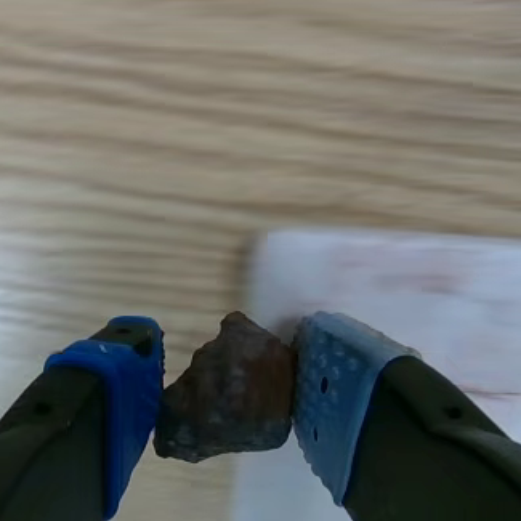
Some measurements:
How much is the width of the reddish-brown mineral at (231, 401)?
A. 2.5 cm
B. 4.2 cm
A
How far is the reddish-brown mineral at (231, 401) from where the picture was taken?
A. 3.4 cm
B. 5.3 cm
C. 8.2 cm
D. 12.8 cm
D
